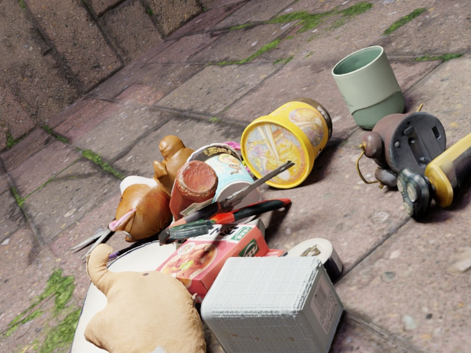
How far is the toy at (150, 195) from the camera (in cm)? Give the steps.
Edge pixels: (167, 135), (133, 241)
True size parallel to the image plane: about 19.3 cm
Size in the image = sqrt((167 - 133)^2 + (241 - 135)^2) = 111 px
Focal length: about 570 px
Depth = focal length * true size / size in the image = 570 * 19.3 / 111 = 99.1 cm
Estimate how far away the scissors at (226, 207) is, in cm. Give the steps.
Edge pixels: (158, 238), (294, 165)
True size parallel to the image plane: about 21.4 cm
Size in the image = sqrt((294 - 158)^2 + (238 - 165)^2) = 154 px
Depth = focal length * true size / size in the image = 570 * 21.4 / 154 = 79.2 cm
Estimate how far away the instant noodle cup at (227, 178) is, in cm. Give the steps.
Edge pixels: (206, 144), (242, 205)
True size parallel to the image plane: about 11.2 cm
Size in the image = sqrt((242 - 206)^2 + (205 - 144)^2) = 71 px
Depth = focal length * true size / size in the image = 570 * 11.2 / 71 = 89.9 cm
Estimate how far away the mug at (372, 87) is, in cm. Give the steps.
Edge pixels: (353, 52), (383, 117)
True size parallel to the image plane: about 11.3 cm
Size in the image = sqrt((383 - 353)^2 + (117 - 52)^2) = 72 px
Depth = focal length * true size / size in the image = 570 * 11.3 / 72 = 89.5 cm
